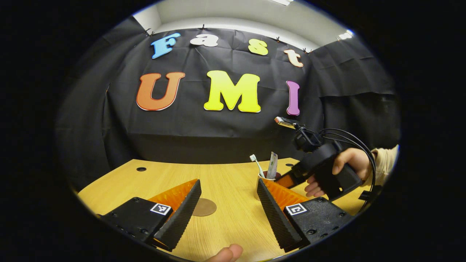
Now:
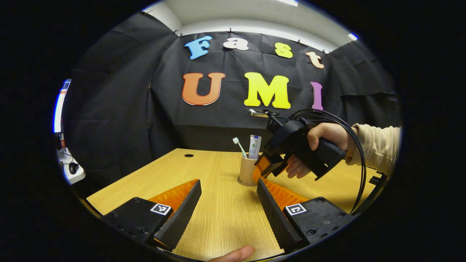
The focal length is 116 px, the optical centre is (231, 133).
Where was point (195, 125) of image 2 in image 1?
[148, 134]
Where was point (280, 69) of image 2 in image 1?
[251, 67]
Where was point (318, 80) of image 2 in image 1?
[295, 80]
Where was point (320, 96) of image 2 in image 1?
[297, 97]
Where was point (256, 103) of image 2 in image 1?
[218, 106]
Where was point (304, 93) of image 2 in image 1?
[278, 94]
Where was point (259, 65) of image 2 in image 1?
[227, 63]
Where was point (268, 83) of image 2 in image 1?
[235, 83]
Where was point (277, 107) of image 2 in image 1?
[244, 111]
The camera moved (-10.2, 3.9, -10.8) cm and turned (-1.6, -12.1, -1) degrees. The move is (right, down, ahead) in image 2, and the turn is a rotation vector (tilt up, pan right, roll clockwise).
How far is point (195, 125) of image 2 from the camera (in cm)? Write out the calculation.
Same point in image 1: (148, 134)
Lens distortion: too large to triangulate
Depth ≈ 68.5 cm
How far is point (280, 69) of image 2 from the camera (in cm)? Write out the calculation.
Same point in image 1: (251, 67)
Lens distortion: too large to triangulate
Depth ≈ 73.5 cm
